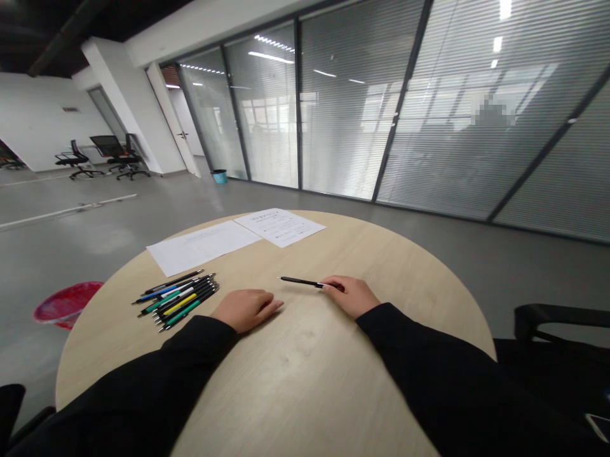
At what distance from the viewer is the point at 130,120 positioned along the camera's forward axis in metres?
3.902

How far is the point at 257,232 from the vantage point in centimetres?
69.9

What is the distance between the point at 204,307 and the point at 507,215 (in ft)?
9.030

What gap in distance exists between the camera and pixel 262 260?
22.17 inches

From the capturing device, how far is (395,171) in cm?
285.9

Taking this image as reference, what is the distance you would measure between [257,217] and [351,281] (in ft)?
1.747

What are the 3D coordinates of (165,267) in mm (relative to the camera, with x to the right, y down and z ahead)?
(-372, 138, 514)

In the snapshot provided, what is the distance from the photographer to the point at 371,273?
20.35 inches

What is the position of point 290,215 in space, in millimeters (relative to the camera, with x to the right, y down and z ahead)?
(-61, -70, 834)

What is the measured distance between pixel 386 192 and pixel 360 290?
2551mm

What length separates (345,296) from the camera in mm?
383

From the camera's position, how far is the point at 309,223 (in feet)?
2.517

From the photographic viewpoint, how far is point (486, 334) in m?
0.384

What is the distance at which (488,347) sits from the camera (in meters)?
0.362

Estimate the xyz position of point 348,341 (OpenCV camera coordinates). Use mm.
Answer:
(75, 264, 362)
